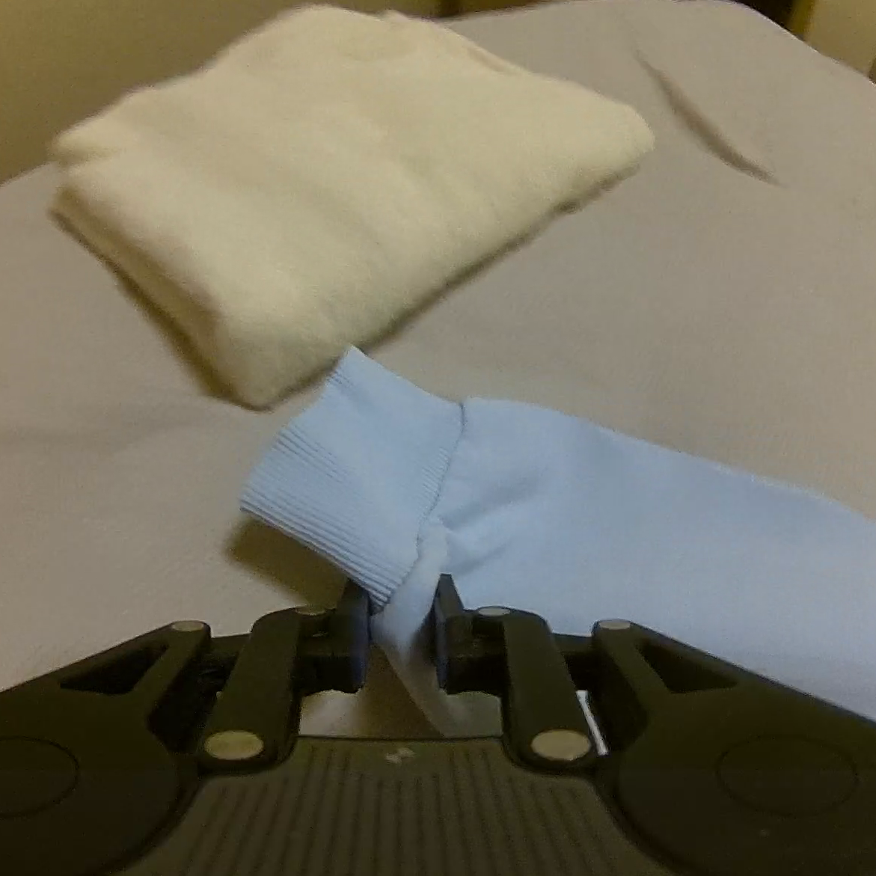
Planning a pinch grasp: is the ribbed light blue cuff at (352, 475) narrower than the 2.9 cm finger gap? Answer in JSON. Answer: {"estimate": false}
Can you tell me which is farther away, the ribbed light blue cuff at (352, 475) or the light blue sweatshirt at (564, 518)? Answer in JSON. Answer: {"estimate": "light blue sweatshirt"}
